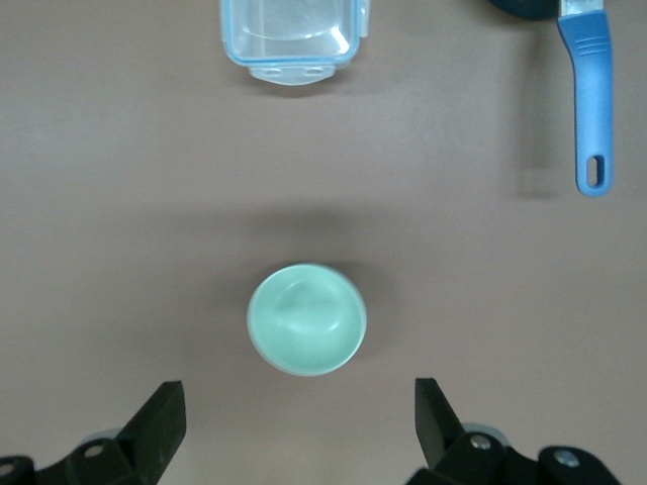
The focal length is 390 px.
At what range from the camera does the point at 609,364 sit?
48.0 cm

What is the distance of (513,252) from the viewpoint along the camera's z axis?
463mm

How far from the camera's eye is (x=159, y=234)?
499 millimetres

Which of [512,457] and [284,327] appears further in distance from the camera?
[284,327]

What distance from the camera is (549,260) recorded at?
0.461 metres

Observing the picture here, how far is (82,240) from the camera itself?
510 millimetres

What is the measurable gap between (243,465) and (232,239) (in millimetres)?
332

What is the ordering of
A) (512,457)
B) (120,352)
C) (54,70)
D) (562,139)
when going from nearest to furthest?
(512,457)
(562,139)
(54,70)
(120,352)

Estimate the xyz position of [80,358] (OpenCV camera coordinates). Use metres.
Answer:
(-0.347, 0.161, 0.547)

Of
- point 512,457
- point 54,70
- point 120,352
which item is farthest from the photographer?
point 120,352

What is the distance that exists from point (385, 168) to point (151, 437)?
1.273 feet

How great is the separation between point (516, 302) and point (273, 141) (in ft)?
1.153

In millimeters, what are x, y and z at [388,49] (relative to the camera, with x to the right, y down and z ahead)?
(69, -216, 429)

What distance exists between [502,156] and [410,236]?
0.138 metres

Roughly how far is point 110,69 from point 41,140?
0.428 ft

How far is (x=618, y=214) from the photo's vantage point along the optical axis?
0.442 m

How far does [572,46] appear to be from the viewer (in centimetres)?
34.3

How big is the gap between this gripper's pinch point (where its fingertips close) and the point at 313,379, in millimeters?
380

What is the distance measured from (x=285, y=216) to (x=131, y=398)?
34.9cm

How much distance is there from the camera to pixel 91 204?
0.498m

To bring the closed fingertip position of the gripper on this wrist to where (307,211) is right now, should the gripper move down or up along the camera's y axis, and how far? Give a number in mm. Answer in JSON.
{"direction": "up", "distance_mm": 99}

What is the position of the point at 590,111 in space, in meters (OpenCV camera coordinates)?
(0.234, -0.117, 0.343)

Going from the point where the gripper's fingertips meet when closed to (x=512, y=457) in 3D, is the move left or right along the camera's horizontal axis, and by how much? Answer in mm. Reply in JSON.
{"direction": "right", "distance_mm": 60}

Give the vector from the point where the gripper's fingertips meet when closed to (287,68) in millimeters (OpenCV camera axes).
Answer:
(-26, -229, 211)

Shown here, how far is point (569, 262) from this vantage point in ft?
1.505

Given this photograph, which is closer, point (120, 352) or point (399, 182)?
point (399, 182)

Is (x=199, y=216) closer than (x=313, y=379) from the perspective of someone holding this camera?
Yes
